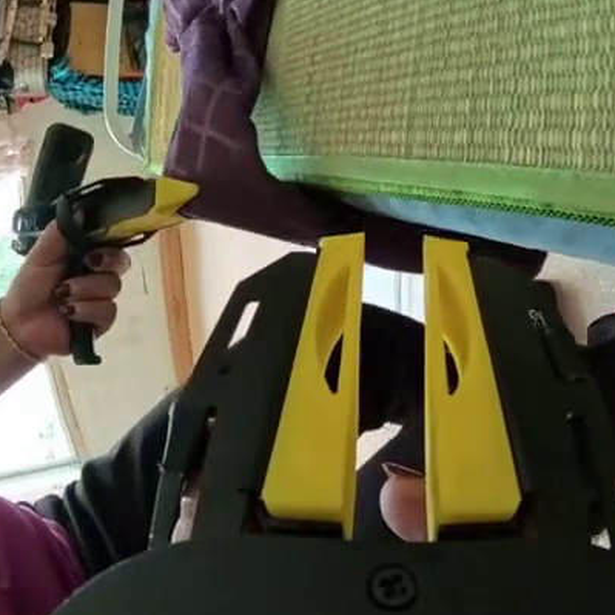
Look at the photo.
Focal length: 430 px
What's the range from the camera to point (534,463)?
62 millimeters.

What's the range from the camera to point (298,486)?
67 millimeters.

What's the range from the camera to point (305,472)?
69 millimeters.

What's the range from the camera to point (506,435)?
68 millimeters.

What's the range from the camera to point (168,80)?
726 millimeters.

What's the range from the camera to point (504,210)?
165 millimeters.

